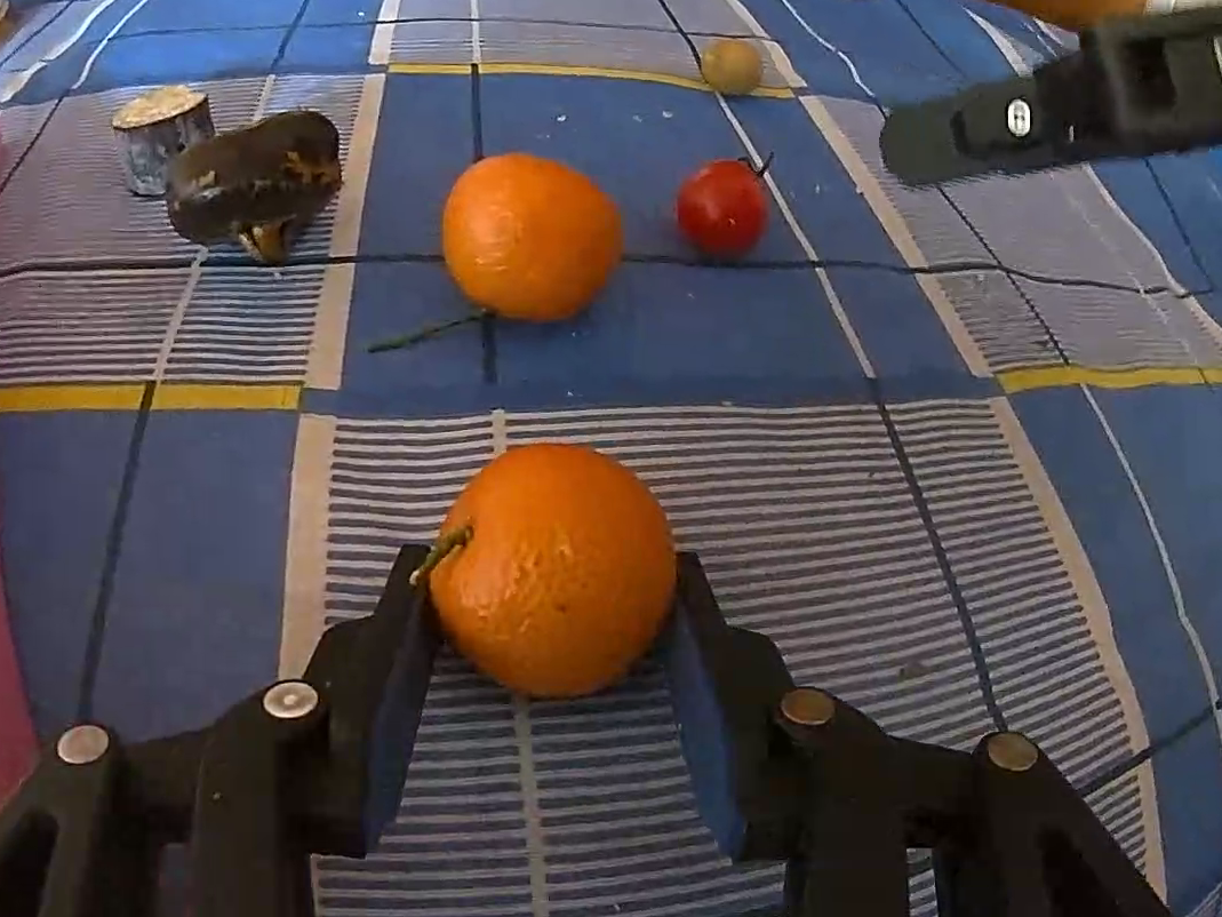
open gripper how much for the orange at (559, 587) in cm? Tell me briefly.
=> Measured across, the orange at (559, 587) comes to 3.5 centimetres.
